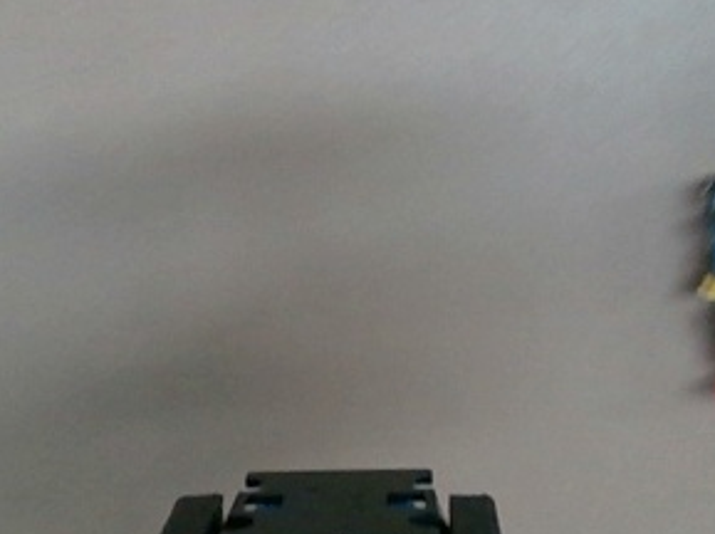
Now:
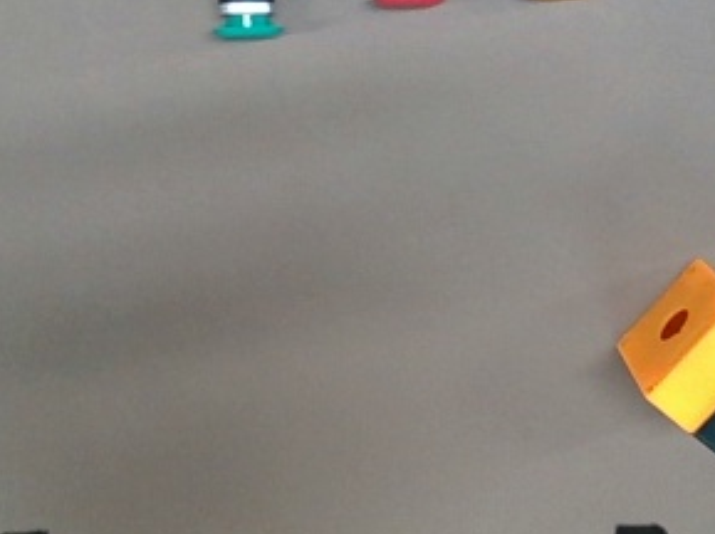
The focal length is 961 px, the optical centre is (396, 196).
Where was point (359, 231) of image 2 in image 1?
out of view
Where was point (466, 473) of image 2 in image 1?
out of view
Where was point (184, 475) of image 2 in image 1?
out of view
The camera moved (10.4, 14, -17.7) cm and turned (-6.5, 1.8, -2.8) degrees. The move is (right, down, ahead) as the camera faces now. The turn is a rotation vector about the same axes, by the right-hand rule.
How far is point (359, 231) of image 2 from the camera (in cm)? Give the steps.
In image 1: out of view, so can't triangulate
Estimated depth ≈ 55.3 cm
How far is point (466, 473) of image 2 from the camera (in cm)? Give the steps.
In image 1: out of view, so can't triangulate
Estimated depth ≈ 59.0 cm
